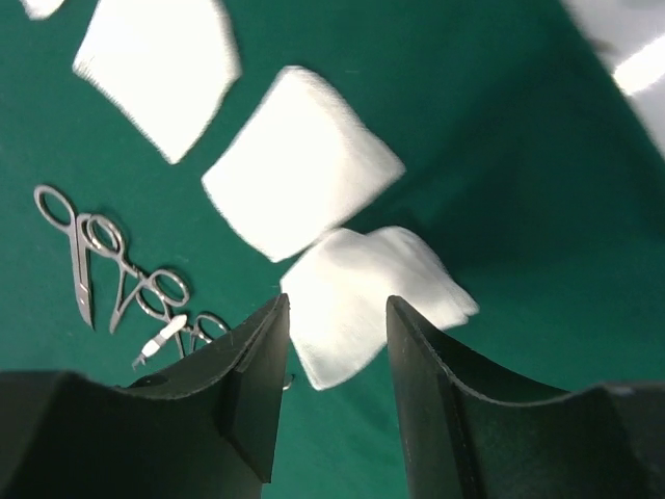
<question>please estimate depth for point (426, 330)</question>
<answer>109 mm</answer>
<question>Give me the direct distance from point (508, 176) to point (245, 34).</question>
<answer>93 mm</answer>
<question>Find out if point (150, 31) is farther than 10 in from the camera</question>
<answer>No</answer>
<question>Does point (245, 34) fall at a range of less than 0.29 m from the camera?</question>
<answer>Yes</answer>
